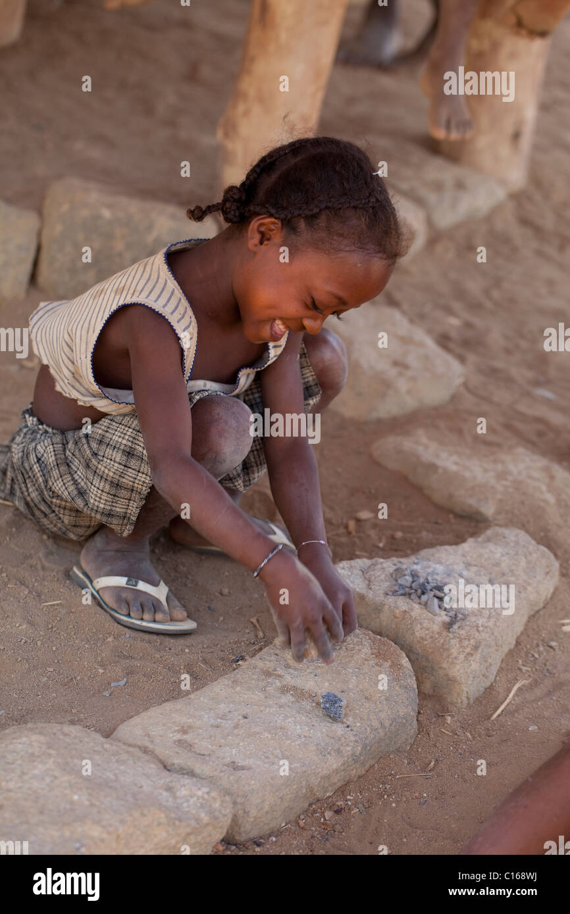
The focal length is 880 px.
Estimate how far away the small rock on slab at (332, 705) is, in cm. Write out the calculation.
Edge pixels: (332, 692), (332, 719)
Actual size ≈ 5.6 cm
Size in pixels = 719 − 692 = 27 px
Depth = focal length × actual size ÷ size in pixels = 880 × 5.6 ÷ 27 = 182.5 cm
